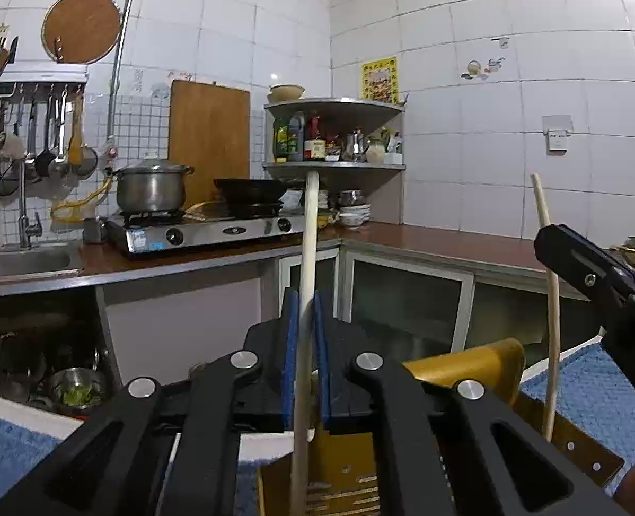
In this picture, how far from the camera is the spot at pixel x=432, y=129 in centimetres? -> 147 centimeters.
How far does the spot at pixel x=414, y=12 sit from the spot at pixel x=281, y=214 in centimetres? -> 135 centimeters.
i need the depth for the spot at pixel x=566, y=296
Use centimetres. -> 72 centimeters.
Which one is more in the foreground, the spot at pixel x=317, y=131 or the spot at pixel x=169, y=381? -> The spot at pixel x=169, y=381.
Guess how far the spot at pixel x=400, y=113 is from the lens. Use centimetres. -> 157 centimeters.
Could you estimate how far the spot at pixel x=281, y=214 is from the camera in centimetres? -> 124 centimeters.
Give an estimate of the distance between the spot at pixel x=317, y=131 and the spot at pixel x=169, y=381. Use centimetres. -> 127 centimeters.
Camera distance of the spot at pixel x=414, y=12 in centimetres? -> 137 centimeters.
